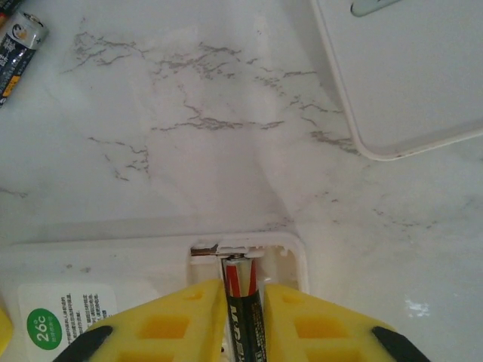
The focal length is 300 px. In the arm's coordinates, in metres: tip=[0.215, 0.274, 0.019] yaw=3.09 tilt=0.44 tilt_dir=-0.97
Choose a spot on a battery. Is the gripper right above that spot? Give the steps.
Battery: at (245, 312)
Where the gripper would land: (243, 298)
Error right in the image: about 0.002 m
Error up in the image: about -0.003 m
Image right, in the arm's axes = (cos(yaw), sin(yaw)) = (cos(3.09), sin(3.09)) = (-0.999, 0.052)
Image up, in the arm's axes = (-sin(yaw), cos(yaw)) = (-0.052, -0.999)
Move = error right * image right + error up * image up = 0.002 * (-0.999, 0.052) + (-0.003) * (-0.052, -0.999) = (-0.002, 0.003) m
Goal = tip + move = (0.215, 0.274) + (-0.002, 0.003) = (0.213, 0.277) m
Distance to move = sqrt((-0.002)^2 + 0.003^2) = 0.004 m
Lined up (within 0.02 m)? 0.004 < 0.02, so yes
